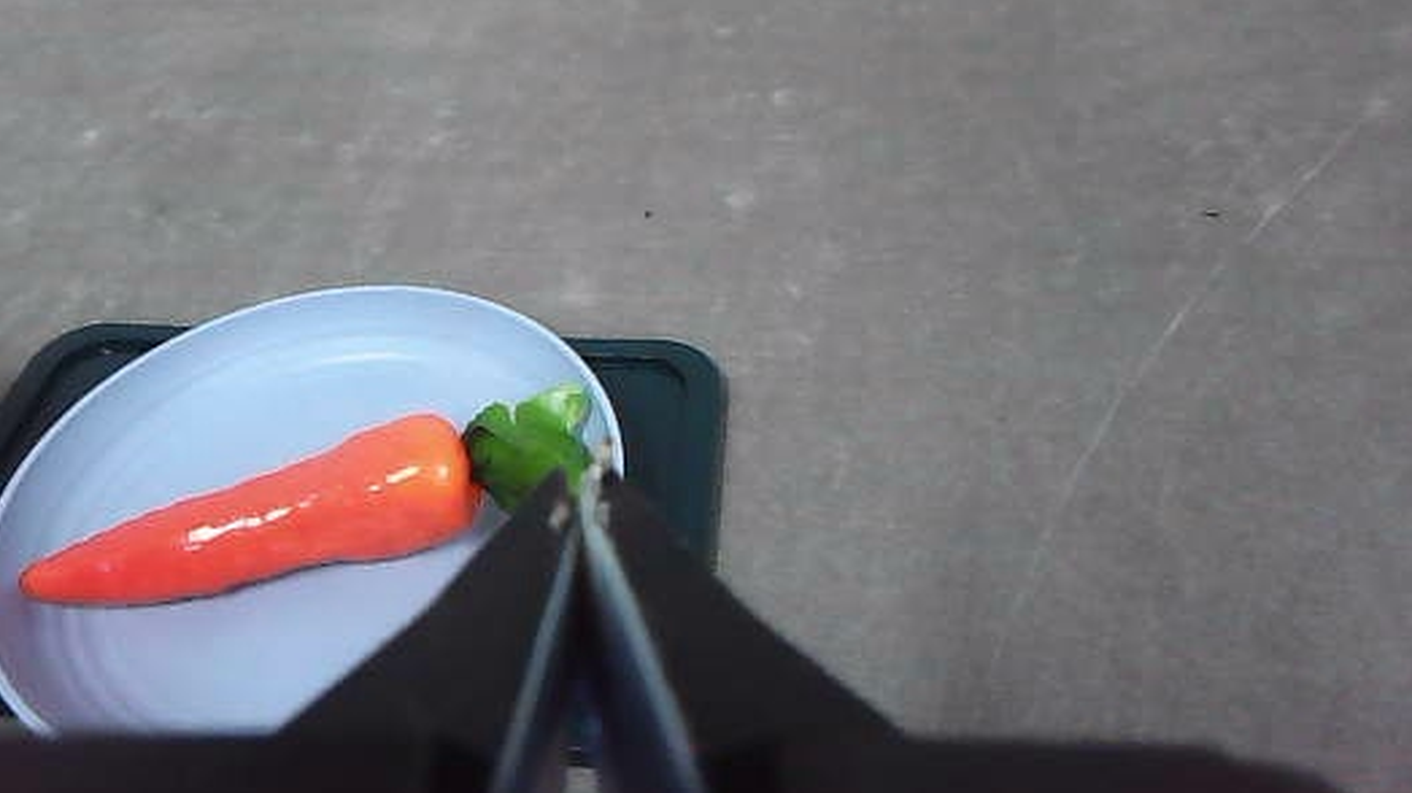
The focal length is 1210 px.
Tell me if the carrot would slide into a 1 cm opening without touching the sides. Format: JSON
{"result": false}
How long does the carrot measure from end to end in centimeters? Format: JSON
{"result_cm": 16.4}
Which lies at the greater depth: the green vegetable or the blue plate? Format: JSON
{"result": "blue plate"}
